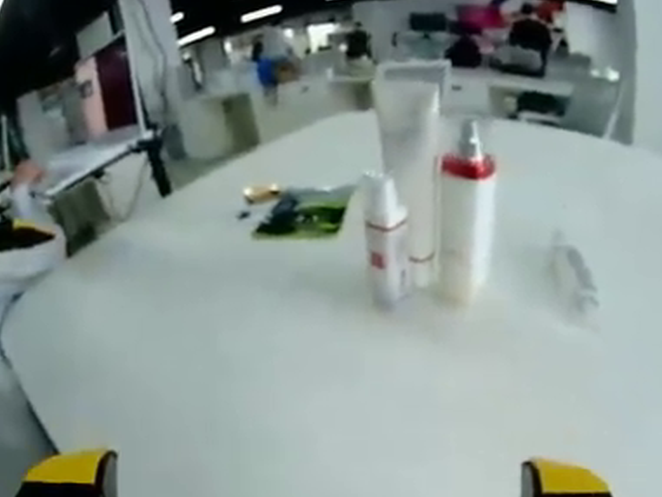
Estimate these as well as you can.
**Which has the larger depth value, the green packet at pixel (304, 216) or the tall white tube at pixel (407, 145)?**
The green packet.

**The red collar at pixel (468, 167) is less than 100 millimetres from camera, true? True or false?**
False.

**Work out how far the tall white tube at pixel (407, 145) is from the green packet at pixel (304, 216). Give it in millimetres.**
Approx. 247 millimetres.

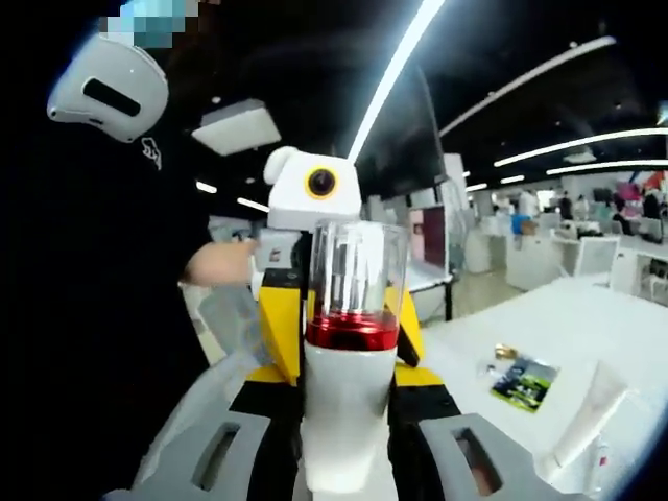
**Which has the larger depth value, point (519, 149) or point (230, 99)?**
Point (519, 149).

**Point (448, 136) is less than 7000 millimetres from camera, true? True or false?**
True.

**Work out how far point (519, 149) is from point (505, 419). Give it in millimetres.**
Approx. 5822 millimetres.

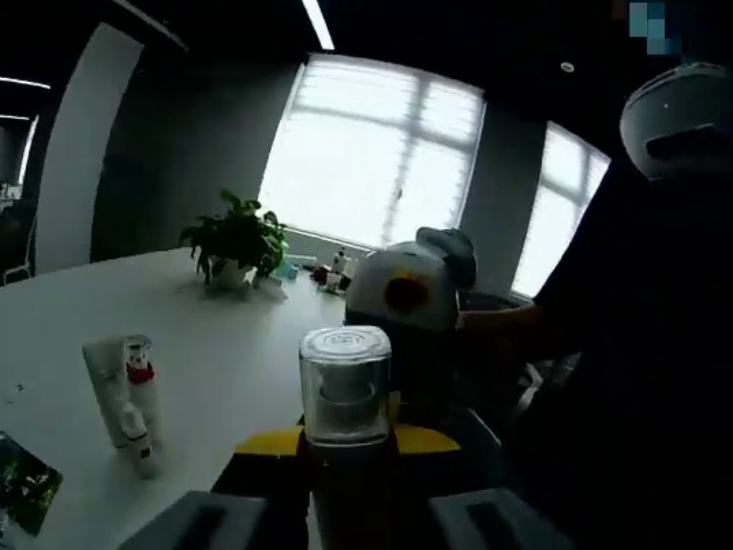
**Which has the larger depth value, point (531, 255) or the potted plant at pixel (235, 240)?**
Point (531, 255).

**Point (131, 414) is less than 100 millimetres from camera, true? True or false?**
False.

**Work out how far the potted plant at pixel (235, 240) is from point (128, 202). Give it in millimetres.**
Approx. 2744 millimetres.

